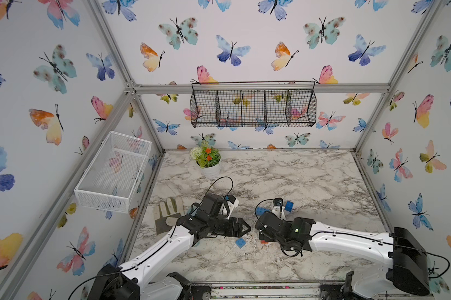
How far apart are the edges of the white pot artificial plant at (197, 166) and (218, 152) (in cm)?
11.5
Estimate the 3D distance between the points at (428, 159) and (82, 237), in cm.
126.7
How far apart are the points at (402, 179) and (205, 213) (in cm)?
85.9
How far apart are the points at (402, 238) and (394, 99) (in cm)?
78.4
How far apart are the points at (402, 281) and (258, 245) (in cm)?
53.3
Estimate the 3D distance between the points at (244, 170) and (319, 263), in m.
0.571
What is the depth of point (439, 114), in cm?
76.9
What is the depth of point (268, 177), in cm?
111.0
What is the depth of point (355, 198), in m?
1.026
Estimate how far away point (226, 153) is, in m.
1.236
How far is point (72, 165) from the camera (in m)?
0.647
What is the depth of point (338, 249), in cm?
49.9
